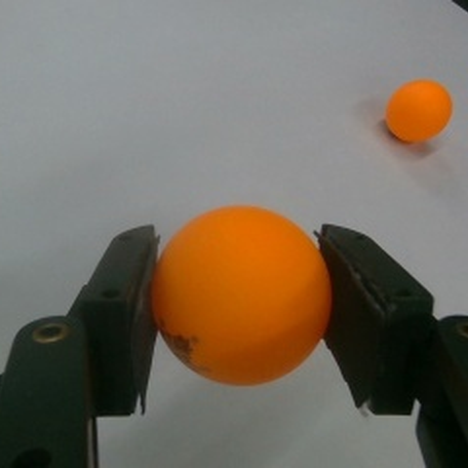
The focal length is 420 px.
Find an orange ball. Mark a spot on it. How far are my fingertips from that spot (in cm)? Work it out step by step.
Where the fingertips would meet: at (233, 262), depth ≈ 11.4 cm
Orange ball: at (240, 289), depth ≈ 7.6 cm
Ahead = object depth − fingertip depth = 7.6 − 11.4 = -3.8 cm
Right of the fingertips ≈ -0.2 cm
Down from the fingertips ≈ 0.2 cm
Distance = √(ahead² + right² + down²) = √((-3.8)² + (-0.2)² + 0.2²) = 3.8 cm
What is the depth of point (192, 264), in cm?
8.1
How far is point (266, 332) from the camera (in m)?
0.077
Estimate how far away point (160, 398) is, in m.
0.165
